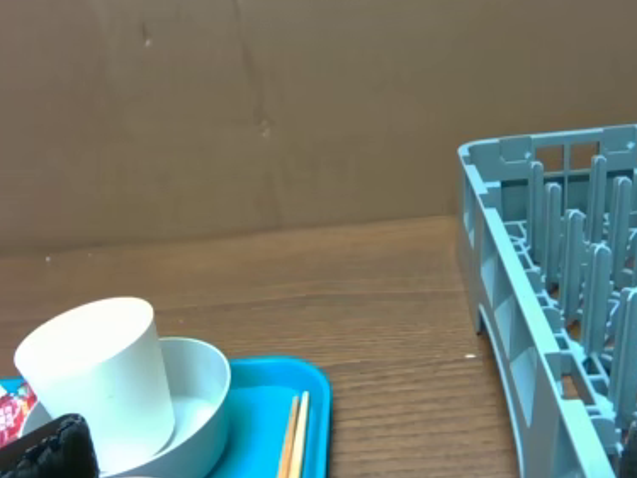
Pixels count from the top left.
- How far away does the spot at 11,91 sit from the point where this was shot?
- 61.3 centimetres
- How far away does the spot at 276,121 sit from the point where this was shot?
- 59.0 centimetres
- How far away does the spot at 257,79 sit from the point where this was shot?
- 57.3 centimetres
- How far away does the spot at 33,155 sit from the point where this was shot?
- 64.4 centimetres
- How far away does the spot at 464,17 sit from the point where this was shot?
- 52.5 centimetres
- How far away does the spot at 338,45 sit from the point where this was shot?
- 54.9 centimetres
